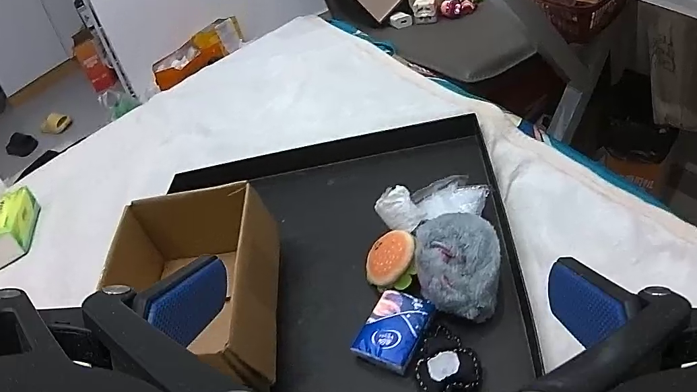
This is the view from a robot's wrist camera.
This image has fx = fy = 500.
1. Bucketing x into two bins where bin 0 is the right half, which does the grey plush toy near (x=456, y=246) fall in, column 1 or column 0?
column 0
2. Taking x to grow rightward, would the offset dx = x_centre - x_object for the grey plush toy be positive or negative?
negative
